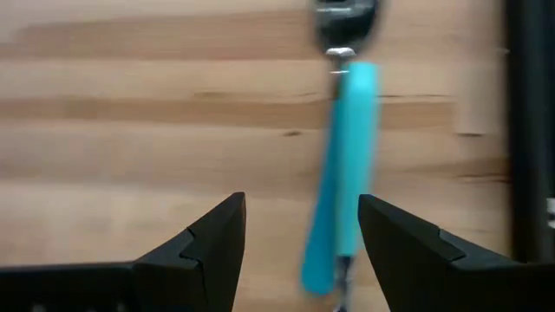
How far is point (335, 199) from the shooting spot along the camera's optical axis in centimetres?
16.2

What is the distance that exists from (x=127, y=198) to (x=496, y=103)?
0.763ft

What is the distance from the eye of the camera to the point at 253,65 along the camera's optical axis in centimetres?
18.1

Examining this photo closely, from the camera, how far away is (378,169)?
0.542ft

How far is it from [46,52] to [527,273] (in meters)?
0.276

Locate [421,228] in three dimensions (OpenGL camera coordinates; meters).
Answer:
(0.037, -0.020, -0.075)

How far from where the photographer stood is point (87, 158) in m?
0.187

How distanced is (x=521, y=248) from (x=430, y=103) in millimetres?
90

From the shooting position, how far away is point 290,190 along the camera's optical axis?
6.68 inches

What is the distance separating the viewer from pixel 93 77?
0.193 m

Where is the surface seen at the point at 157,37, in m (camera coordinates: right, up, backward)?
(-0.086, 0.081, -0.191)

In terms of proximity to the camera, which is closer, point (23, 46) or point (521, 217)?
point (521, 217)

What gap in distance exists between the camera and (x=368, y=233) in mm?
94

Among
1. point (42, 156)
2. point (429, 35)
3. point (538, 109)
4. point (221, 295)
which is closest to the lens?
point (221, 295)

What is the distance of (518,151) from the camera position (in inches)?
6.01

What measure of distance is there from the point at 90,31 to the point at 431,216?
0.256 m

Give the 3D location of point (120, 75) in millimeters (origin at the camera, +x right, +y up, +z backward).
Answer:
(-112, 55, -191)

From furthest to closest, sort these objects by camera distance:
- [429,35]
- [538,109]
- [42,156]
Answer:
[42,156] → [429,35] → [538,109]

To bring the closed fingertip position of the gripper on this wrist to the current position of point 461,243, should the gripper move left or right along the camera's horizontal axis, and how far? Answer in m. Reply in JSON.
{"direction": "right", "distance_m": 0.033}

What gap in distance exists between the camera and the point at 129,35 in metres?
0.194

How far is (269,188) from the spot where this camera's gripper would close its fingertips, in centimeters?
6.5

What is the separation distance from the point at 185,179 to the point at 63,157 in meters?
0.089

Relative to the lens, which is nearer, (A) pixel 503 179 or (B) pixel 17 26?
(A) pixel 503 179

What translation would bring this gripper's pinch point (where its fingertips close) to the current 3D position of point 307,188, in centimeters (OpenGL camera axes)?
(0.4, -0.1, -5.9)

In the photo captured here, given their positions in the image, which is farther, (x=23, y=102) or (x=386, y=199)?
(x=23, y=102)

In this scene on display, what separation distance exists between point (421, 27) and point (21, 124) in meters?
0.276

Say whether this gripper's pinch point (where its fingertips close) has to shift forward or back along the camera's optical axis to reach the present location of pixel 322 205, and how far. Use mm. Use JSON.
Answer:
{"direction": "forward", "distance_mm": 56}
